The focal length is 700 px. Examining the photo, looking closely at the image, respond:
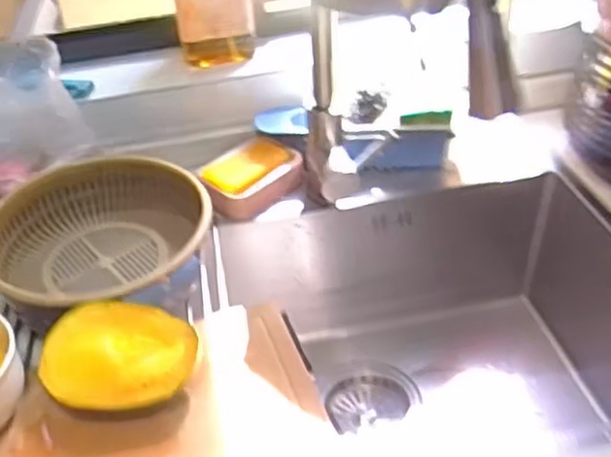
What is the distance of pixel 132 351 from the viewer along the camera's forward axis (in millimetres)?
588

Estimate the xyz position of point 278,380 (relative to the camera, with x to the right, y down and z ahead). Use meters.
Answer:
(-0.024, 0.134, 0.620)

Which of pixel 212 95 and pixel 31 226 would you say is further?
pixel 212 95

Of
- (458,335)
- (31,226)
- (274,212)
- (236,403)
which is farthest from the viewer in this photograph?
(458,335)

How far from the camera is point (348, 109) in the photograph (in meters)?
0.900

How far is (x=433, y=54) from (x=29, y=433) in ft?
1.941

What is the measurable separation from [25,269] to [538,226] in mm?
653

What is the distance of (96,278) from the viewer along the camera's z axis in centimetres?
73.1

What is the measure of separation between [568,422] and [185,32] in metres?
0.675

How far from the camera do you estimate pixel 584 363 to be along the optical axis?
93.9 cm

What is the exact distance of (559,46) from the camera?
42.00 inches

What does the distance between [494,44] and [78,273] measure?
0.472 meters

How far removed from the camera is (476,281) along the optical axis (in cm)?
98.0

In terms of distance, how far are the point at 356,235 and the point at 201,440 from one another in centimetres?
43.8

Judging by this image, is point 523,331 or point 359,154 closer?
point 359,154

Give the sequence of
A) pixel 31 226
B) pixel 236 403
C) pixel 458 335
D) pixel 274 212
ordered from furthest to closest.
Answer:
pixel 458 335
pixel 274 212
pixel 31 226
pixel 236 403

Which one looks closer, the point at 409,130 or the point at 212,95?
the point at 409,130

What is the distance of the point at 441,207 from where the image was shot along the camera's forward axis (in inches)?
36.95

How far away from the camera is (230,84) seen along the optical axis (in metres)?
1.031

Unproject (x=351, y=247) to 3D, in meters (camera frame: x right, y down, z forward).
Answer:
(0.060, 0.026, 0.953)

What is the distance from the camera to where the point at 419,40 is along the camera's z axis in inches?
32.86

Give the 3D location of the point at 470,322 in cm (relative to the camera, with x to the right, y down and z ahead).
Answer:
(22.2, 12.7, 97.0)

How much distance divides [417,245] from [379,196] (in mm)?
104
